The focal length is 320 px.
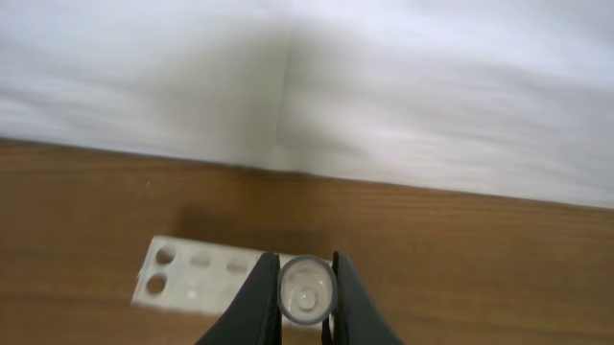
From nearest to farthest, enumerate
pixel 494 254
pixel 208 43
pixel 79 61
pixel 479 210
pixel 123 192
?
1. pixel 208 43
2. pixel 79 61
3. pixel 123 192
4. pixel 494 254
5. pixel 479 210

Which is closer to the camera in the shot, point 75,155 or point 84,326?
point 84,326

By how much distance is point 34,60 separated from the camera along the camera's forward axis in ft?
0.903

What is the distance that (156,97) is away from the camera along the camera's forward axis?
1.020 ft

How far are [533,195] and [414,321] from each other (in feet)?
0.884

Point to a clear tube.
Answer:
[306, 289]

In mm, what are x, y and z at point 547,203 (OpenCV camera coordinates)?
(361, 42, 466)

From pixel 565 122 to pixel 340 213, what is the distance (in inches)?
10.13

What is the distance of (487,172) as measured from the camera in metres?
0.405

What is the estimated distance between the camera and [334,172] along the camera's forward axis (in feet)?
1.397

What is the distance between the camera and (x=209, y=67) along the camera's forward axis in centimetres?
27.4

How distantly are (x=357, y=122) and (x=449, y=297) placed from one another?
24.1 centimetres

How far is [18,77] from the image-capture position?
29.5cm

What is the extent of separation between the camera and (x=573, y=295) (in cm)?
40.4

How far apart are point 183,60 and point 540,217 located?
0.508 metres

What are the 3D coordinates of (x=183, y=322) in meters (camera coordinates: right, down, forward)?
(-0.126, 0.152, 0.324)

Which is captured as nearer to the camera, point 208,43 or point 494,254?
point 208,43

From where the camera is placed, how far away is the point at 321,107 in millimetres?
315
